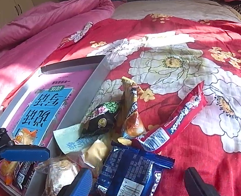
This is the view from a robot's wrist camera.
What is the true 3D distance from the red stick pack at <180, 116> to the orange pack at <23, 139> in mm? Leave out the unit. 228
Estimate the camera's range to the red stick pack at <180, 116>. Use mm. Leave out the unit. 149
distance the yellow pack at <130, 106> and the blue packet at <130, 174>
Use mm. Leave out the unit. 80
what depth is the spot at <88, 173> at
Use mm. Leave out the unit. 105
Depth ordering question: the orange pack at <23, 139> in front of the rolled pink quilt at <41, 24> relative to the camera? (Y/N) Y
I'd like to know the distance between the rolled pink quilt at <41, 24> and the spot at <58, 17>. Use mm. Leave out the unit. 105
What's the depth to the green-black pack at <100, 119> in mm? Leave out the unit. 180
